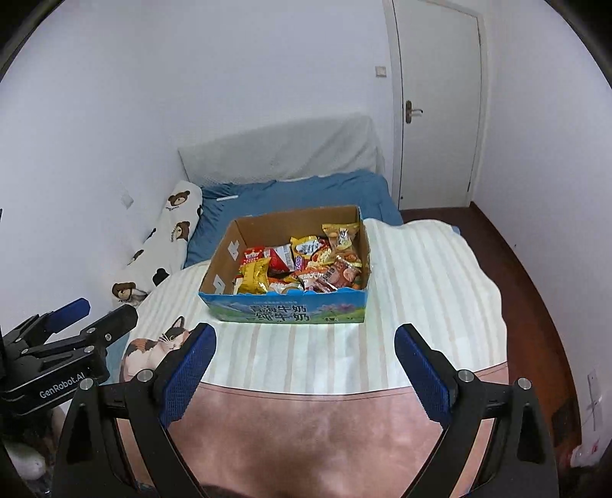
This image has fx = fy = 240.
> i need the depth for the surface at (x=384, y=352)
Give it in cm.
39.5 cm
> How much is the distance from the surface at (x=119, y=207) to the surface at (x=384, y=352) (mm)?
1448 mm
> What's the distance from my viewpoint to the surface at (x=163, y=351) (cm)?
46.1 cm
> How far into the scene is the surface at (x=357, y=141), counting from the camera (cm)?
158.2 cm
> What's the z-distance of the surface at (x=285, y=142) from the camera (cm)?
160.5 cm
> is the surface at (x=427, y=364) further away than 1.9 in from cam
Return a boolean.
True
